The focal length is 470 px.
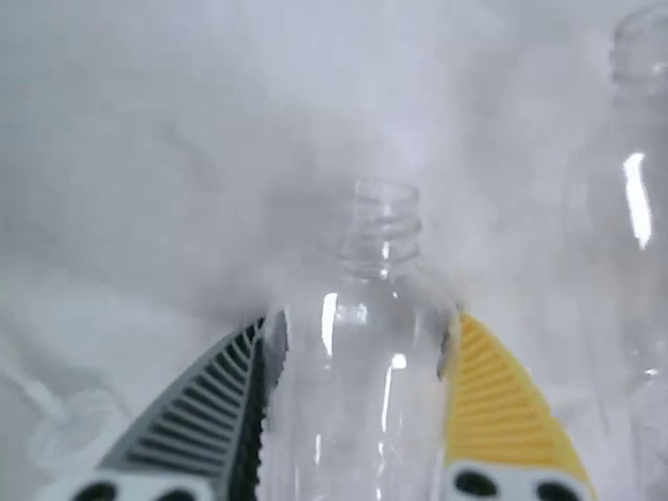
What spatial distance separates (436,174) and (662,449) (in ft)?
0.42

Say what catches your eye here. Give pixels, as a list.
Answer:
- uncapped clear bottle (357, 402)

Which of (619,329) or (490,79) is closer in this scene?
(490,79)

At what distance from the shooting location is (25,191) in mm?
101

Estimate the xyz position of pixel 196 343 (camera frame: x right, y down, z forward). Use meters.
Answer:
(-0.036, 0.024, 0.124)

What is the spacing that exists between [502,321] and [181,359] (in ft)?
0.28

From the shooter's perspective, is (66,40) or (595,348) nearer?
(66,40)

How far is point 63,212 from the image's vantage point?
103mm

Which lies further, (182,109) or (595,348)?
(595,348)

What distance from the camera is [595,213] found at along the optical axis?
0.353 ft

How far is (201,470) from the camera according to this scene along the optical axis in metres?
0.08

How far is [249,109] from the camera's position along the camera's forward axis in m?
0.09

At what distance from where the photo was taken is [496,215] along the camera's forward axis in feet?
0.35

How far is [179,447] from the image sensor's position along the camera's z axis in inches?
3.25

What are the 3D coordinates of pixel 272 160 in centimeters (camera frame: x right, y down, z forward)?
(-1.3, -1.9, 9.9)

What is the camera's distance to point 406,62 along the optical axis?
9.0 centimetres

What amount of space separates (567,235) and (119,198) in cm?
10.1

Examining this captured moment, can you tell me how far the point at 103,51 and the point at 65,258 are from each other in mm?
48
